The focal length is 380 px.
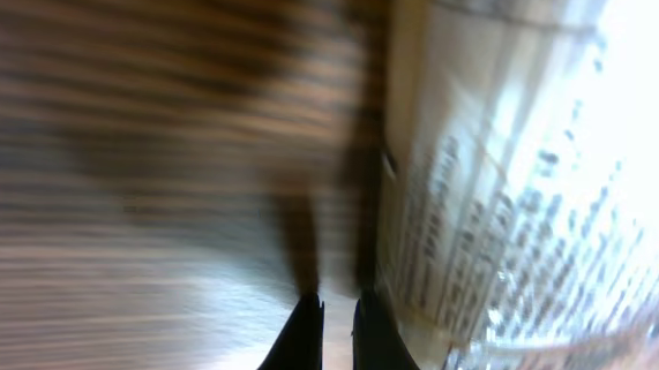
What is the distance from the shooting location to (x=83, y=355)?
3.80 inches

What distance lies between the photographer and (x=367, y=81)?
0.210ft

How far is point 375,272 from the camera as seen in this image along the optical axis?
0.098 meters

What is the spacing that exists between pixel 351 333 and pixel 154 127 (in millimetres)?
85

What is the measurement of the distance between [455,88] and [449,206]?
0.98 inches

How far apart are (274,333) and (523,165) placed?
0.078 metres

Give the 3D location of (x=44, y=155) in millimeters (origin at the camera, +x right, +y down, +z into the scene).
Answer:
(-47, -5, 61)

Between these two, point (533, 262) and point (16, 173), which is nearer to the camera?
point (16, 173)

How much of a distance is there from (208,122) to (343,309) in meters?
0.067

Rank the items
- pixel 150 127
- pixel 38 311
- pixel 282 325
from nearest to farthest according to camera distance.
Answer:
1. pixel 150 127
2. pixel 38 311
3. pixel 282 325

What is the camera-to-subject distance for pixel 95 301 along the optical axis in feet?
0.278

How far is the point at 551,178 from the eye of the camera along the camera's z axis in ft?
0.244

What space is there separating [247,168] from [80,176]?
0.094 ft

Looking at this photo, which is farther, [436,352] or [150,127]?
[436,352]

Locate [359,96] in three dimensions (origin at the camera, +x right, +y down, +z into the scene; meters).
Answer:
(0.005, -0.016, 0.065)

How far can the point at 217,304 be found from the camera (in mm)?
94

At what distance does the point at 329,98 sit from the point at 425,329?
0.064m

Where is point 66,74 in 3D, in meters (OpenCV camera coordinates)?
(-0.039, -0.016, 0.054)

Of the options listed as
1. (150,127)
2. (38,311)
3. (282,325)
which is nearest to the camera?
(150,127)

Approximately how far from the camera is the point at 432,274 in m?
0.086

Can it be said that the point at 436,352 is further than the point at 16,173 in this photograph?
Yes

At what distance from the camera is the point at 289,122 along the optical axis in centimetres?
6.6

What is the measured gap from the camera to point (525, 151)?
70 millimetres
